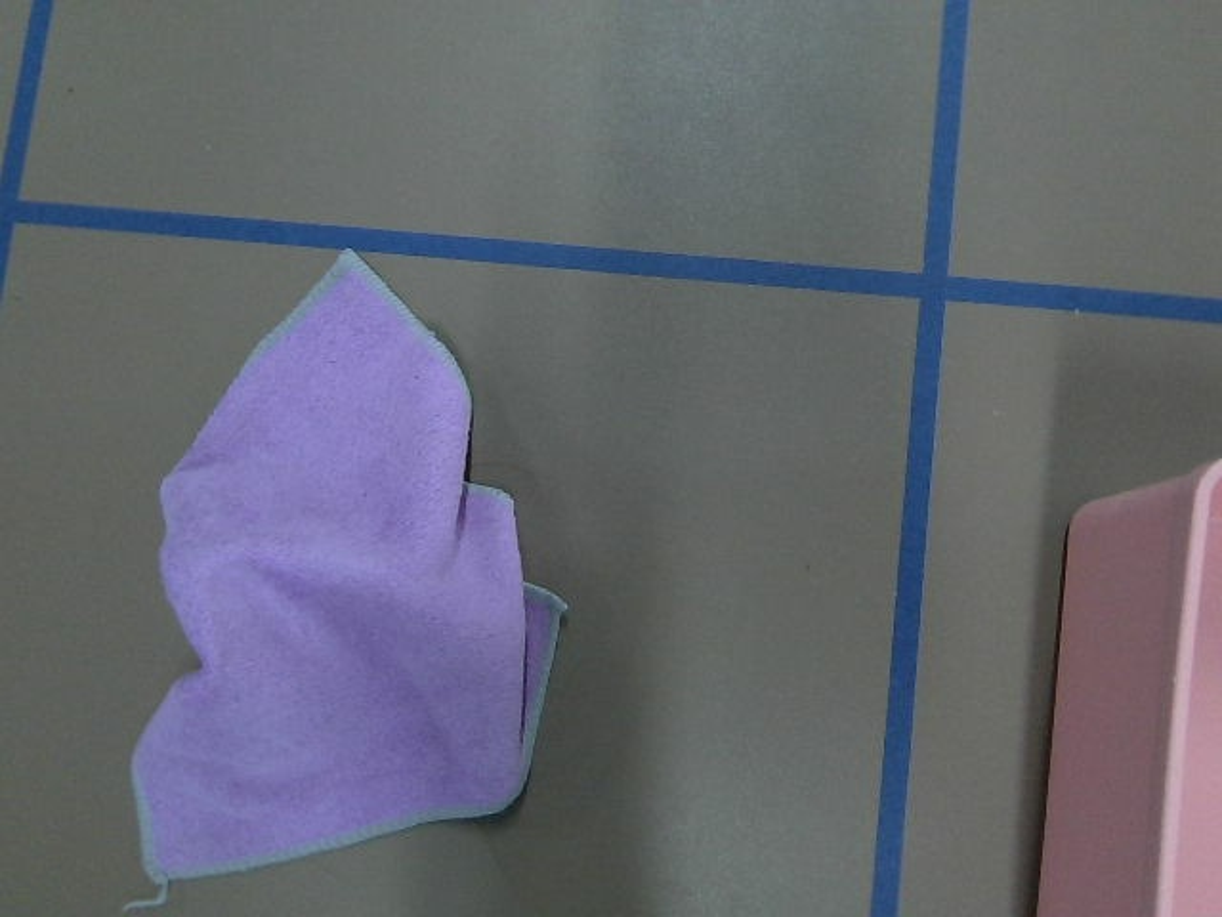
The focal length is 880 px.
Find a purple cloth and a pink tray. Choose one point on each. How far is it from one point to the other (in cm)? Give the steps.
Purple cloth: pixel (367, 629), depth ≈ 33.1 cm
Pink tray: pixel (1135, 782), depth ≈ 26.5 cm
Difference in the image plane ≈ 25.1 cm
Depth difference = 33.1 − 26.5 = 6.6 cm
Straight-line distance = √(difference in the image plane² + depth difference²) = √(25.1² + 6.6²) = 26.0 cm
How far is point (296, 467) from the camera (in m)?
0.356
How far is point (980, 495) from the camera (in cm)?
35.0
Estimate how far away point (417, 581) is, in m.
0.318
